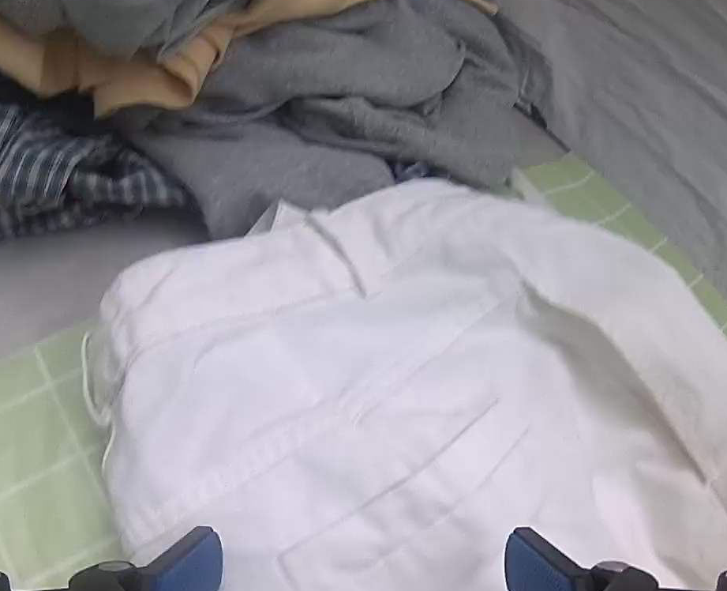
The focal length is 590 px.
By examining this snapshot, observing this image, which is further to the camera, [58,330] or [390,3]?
[390,3]

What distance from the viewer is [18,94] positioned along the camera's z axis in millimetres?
275

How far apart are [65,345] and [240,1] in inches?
7.52

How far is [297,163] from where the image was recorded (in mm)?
291

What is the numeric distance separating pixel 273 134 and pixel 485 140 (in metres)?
0.141

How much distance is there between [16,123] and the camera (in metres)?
0.250

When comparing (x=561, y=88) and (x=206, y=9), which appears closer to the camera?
(x=206, y=9)

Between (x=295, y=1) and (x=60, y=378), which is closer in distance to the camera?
(x=60, y=378)

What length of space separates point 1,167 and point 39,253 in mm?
53

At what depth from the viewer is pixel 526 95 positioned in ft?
1.538

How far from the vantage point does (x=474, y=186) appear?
366mm

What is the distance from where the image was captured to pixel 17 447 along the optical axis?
202 mm

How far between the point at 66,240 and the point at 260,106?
0.126 meters

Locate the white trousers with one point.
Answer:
[442, 393]

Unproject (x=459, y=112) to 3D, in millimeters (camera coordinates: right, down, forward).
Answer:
(62, -122, 374)

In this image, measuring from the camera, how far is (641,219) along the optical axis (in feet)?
1.322

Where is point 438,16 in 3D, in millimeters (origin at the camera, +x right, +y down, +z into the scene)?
(52, -201, 386)

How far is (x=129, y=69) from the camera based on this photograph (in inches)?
10.15
